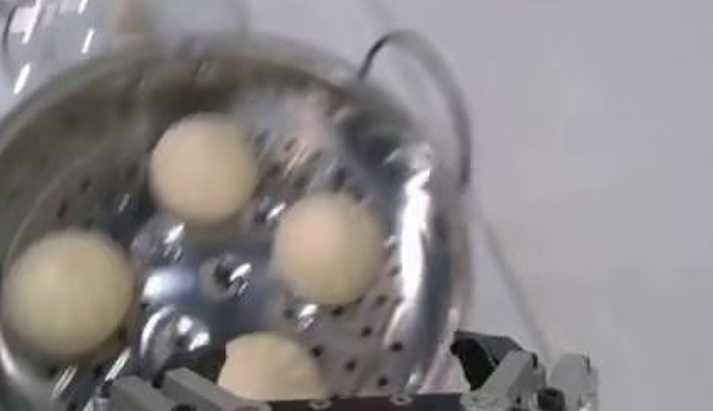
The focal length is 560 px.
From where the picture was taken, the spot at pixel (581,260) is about 23.6 in away.
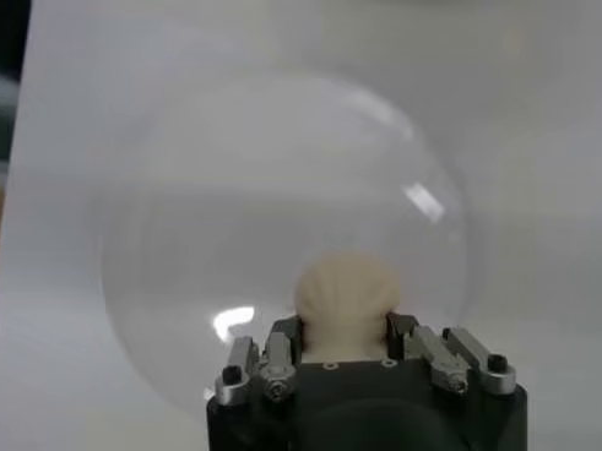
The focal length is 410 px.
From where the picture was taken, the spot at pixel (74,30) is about 15.0 in away.
